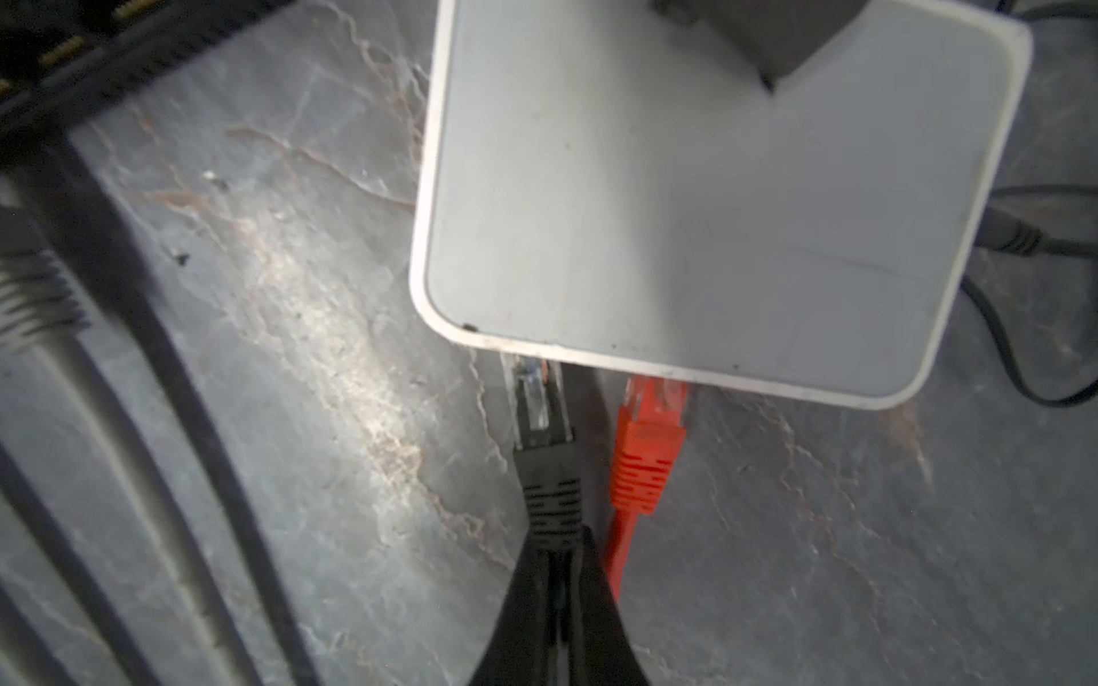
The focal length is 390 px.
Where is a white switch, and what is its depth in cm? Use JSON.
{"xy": [712, 207], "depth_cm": 7.4}
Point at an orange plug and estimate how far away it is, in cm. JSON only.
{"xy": [648, 452], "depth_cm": 8.6}
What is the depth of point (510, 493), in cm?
9.8
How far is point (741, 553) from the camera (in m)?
0.108
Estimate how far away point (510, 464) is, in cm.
9.7
